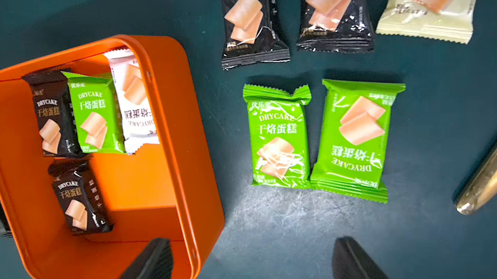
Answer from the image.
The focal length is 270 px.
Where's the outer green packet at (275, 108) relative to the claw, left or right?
right
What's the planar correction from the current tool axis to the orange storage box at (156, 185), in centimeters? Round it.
left: 9 centimeters and down: 10 centimeters
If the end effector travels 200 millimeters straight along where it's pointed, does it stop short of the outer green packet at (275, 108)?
no
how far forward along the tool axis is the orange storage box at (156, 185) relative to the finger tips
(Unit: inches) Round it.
6 inches
